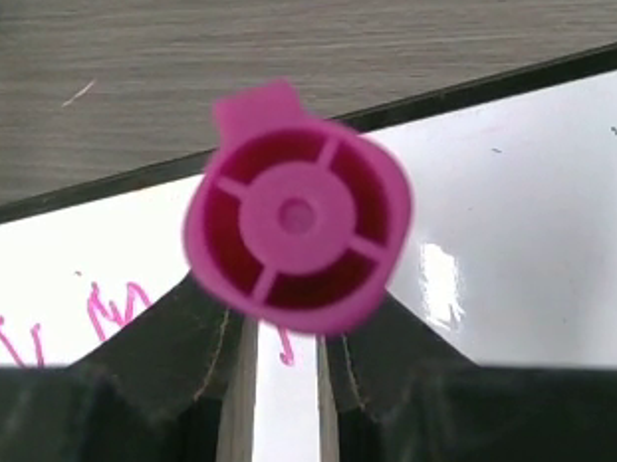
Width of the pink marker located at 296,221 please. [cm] 1.7
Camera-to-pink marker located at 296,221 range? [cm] 6.5
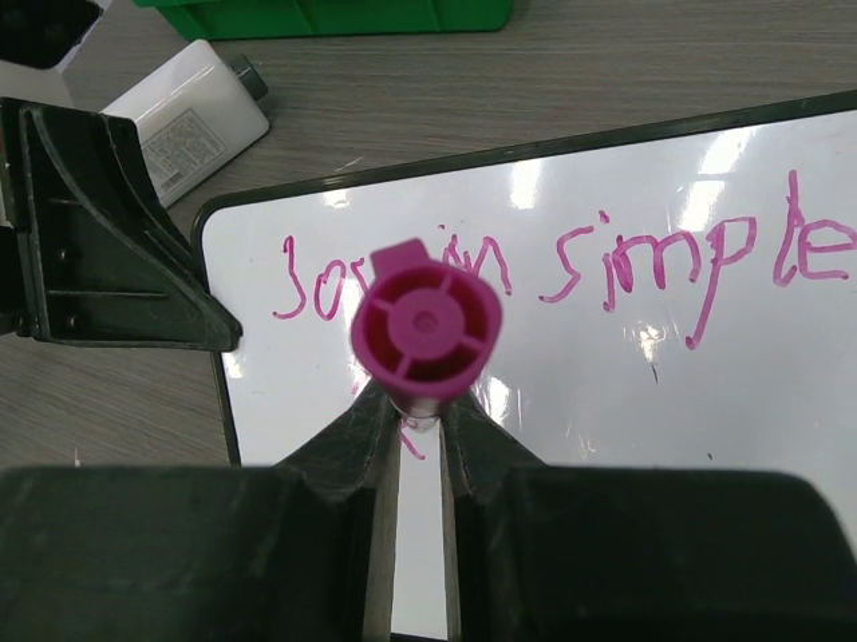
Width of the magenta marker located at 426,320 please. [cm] 1.5
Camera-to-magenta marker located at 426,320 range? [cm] 6.0
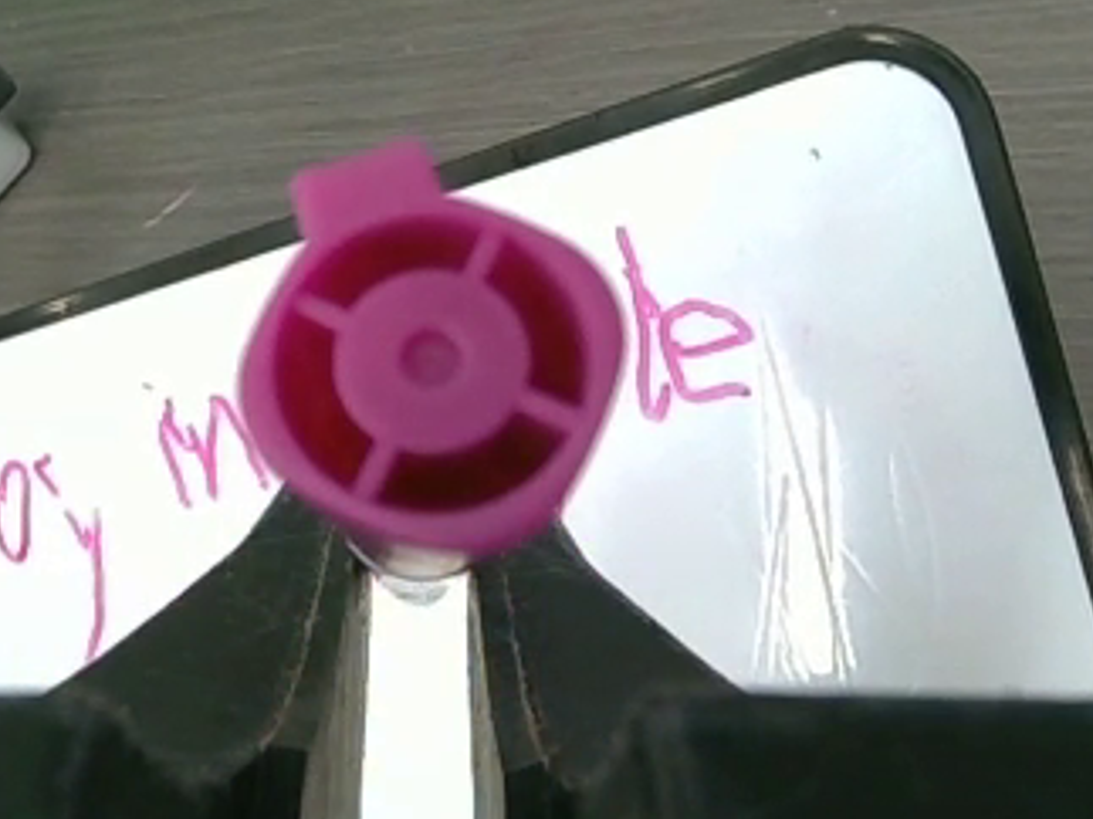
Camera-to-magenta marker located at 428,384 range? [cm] 6.0
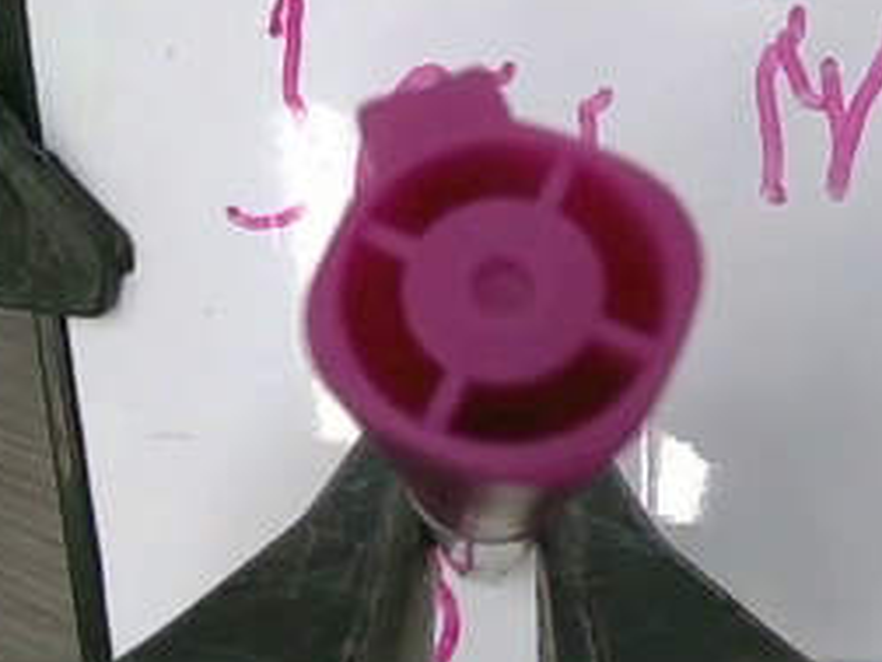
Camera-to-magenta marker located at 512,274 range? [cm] 6.1
